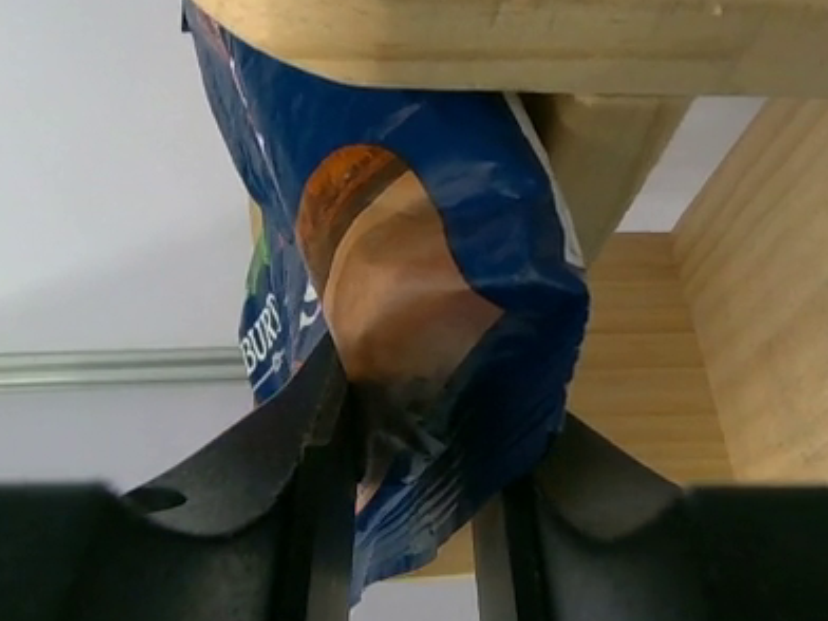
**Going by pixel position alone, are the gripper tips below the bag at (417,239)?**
Yes.

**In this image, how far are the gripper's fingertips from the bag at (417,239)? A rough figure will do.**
Around 0.06 metres.

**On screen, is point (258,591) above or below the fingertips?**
Below.

